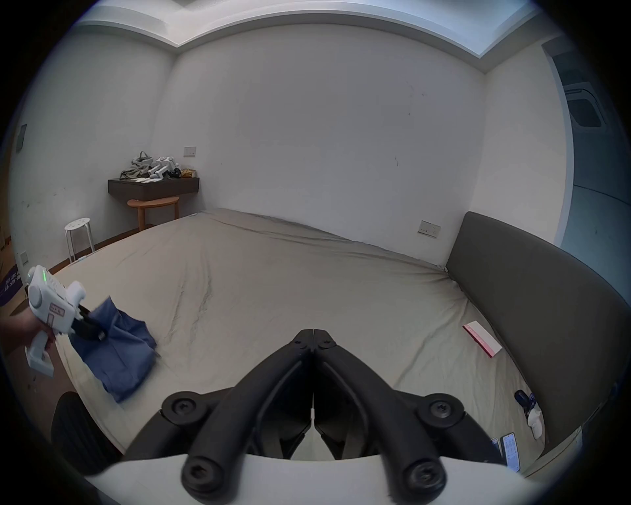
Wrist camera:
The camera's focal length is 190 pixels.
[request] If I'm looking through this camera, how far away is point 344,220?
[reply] Looking through the camera, point 344,220 is about 1349 millimetres away.
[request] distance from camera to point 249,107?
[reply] Relative to the camera, point 249,107 sits at a depth of 1139 millimetres.
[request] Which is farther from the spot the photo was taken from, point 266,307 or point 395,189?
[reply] Comparing point 395,189 and point 266,307, the more distant object is point 395,189.
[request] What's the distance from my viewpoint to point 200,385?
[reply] The image puts point 200,385 at a depth of 274 millimetres.
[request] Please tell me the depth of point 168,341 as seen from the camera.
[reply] The depth of point 168,341 is 332 millimetres.
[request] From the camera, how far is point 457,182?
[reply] The z-distance from the camera to point 457,182 is 1072 millimetres.
